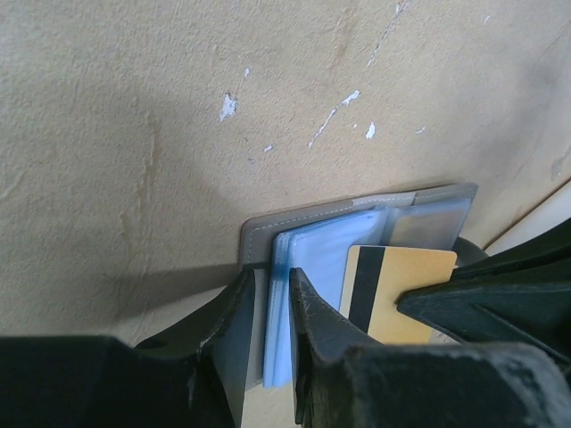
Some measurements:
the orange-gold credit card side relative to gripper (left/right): right
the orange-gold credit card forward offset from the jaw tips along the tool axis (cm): 2.1
